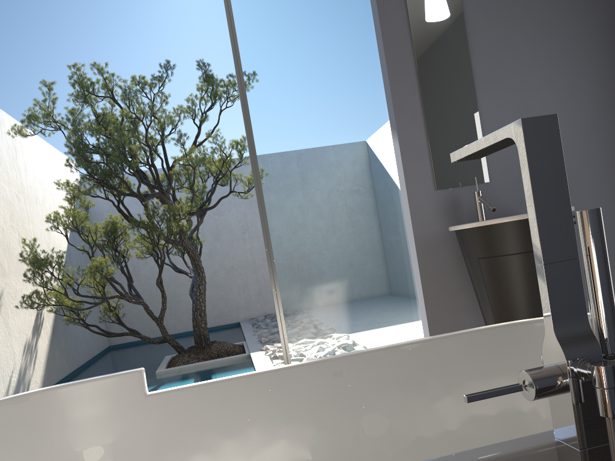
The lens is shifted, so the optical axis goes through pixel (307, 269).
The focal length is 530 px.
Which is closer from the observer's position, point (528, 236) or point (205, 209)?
point (528, 236)

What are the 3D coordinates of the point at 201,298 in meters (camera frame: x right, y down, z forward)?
(-1.19, 0.33, 5.96)

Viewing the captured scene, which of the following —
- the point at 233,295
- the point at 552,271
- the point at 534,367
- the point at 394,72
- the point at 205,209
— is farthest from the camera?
the point at 233,295

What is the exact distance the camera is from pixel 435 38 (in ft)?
10.7

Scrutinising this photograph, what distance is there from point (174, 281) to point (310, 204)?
604cm

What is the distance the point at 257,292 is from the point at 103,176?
4296mm

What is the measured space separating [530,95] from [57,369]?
5.47m

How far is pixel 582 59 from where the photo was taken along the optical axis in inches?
135

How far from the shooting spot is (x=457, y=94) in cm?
328

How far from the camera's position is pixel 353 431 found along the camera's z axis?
1566mm

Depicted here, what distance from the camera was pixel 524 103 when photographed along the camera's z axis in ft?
11.0

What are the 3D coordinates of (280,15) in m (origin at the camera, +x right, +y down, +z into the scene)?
(-0.16, -1.54, 3.23)

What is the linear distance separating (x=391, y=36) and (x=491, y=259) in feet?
4.97

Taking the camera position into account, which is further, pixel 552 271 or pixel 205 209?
pixel 205 209

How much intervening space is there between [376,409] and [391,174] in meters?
2.06

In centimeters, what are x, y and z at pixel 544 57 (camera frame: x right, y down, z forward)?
(151, -135, 338)

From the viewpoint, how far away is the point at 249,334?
287 inches

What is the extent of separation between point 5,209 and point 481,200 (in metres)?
4.57

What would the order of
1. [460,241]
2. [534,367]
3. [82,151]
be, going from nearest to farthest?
[534,367] → [460,241] → [82,151]

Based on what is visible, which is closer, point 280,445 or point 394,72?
point 280,445

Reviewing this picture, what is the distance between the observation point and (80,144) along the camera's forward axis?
4.72 meters

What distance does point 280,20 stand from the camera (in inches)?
127

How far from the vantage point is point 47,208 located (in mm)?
6626
